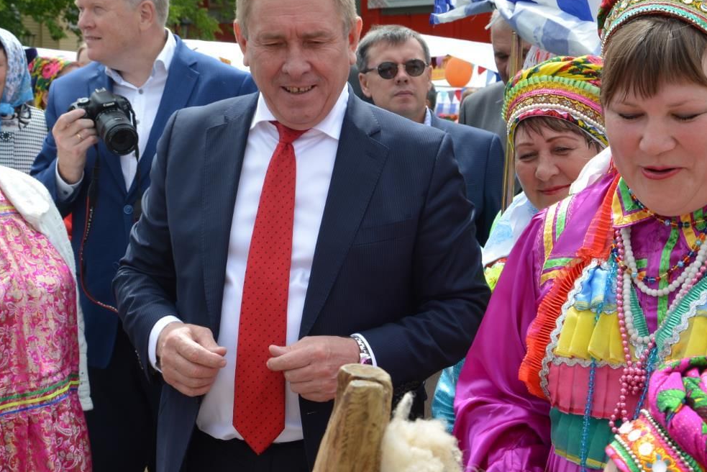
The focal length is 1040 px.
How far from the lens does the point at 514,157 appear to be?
117 inches

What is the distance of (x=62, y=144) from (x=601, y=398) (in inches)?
93.7

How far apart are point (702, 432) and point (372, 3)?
79.9 ft

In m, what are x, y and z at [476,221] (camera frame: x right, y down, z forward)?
(0.54, -0.06, 4.52)

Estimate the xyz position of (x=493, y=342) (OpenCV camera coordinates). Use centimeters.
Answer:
(28, 21, 202)

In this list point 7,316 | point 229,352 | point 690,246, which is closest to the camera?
point 690,246

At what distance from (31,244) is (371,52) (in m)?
2.60

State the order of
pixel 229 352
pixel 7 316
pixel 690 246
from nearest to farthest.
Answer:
pixel 690 246 → pixel 229 352 → pixel 7 316

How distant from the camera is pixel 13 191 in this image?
3.37 metres

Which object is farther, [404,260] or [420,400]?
[420,400]

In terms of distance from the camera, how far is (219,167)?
259 cm

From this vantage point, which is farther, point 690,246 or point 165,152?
point 165,152

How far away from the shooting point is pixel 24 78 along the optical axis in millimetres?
4851

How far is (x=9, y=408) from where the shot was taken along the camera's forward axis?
3165 mm

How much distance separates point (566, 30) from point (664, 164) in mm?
2646

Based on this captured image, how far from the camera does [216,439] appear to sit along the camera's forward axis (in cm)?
252

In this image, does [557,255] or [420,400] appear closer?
[557,255]

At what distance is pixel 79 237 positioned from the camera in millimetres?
3776

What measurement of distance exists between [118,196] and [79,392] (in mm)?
725

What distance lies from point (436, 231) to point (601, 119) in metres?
0.62

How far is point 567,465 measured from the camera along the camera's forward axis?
1864 millimetres

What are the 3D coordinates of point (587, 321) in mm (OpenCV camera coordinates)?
(413, 150, 1810)

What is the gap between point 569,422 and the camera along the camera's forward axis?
6.09 ft
